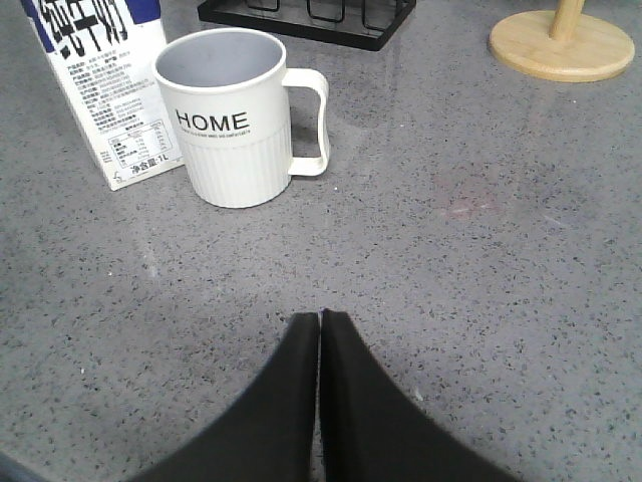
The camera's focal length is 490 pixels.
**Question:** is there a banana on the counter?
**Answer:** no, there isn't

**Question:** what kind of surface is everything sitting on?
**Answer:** it's all on a grey speckled countertop.

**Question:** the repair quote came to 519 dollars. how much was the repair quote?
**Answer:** the repair quote was 519 dollars.

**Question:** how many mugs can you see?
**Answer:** there's just one mug.

**Question:** How far is the surface at x=423, y=160 located from the milk at x=101, y=95? Use centimetres.
**Answer:** 23.4

